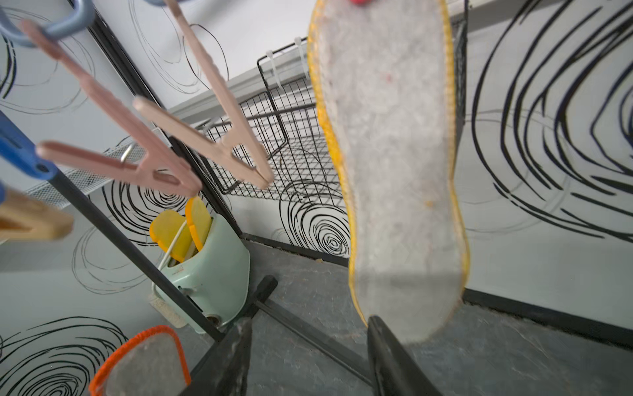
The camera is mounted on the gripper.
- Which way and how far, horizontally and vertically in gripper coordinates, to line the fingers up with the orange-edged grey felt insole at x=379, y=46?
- right by 2.8 cm, up by 9.9 cm
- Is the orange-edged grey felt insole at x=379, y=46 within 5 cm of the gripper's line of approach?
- no
